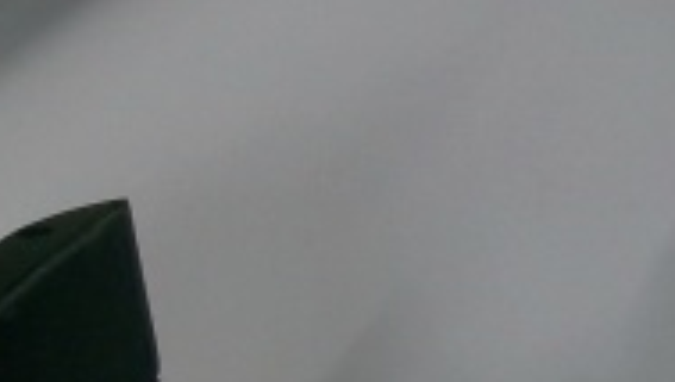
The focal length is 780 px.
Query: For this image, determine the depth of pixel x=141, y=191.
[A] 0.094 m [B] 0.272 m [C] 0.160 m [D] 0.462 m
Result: [C] 0.160 m
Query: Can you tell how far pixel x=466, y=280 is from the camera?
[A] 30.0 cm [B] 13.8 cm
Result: [B] 13.8 cm
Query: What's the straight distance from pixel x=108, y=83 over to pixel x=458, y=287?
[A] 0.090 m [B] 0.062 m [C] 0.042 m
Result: [A] 0.090 m
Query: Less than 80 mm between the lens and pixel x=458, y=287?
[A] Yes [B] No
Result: [B] No
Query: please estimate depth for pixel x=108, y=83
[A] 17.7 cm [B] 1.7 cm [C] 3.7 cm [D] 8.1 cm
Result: [A] 17.7 cm
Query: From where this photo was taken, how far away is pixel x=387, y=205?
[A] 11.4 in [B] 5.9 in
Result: [B] 5.9 in
